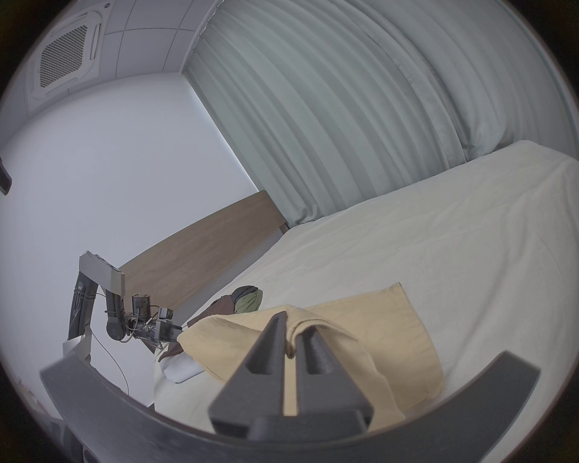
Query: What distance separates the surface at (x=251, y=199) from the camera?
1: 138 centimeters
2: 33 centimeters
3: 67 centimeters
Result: 1
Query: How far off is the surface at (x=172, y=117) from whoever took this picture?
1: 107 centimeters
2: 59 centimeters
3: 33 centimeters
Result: 1
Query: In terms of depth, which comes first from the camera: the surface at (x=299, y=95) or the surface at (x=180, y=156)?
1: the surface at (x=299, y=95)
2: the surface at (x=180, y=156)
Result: 1
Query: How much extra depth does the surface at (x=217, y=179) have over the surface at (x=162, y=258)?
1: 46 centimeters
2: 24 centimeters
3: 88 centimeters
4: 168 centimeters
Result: 1
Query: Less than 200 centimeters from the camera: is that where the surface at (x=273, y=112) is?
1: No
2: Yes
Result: 2
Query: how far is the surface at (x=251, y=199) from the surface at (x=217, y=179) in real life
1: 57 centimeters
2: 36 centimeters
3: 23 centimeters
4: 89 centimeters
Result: 2
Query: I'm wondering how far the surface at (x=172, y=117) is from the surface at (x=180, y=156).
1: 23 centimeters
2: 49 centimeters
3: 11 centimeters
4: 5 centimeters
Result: 2
